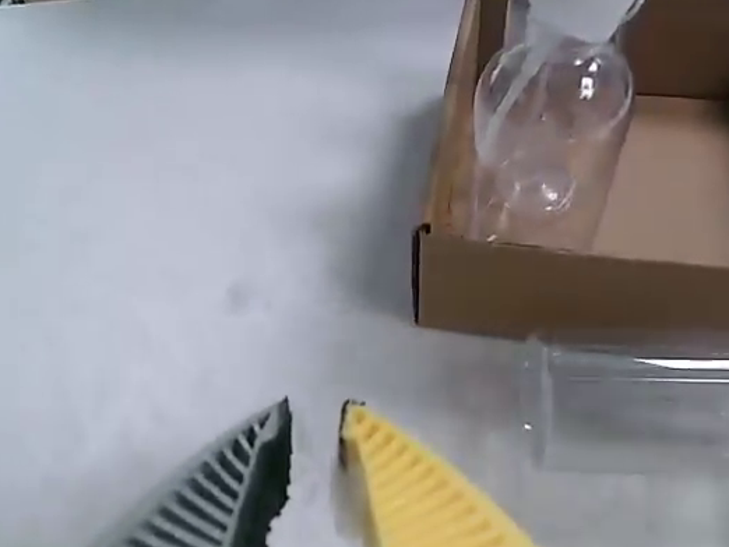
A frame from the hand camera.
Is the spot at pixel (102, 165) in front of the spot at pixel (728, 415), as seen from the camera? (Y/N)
N.
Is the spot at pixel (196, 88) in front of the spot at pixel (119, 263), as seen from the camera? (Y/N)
N.
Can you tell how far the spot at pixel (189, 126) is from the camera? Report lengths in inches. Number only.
12.5
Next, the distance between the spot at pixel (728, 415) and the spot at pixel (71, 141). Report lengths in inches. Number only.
12.0
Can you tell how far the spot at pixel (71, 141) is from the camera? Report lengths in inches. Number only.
12.3
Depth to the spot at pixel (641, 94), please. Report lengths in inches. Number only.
12.1
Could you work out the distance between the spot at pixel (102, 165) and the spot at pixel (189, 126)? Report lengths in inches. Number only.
1.8
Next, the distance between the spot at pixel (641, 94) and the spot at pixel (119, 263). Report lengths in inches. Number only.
9.8
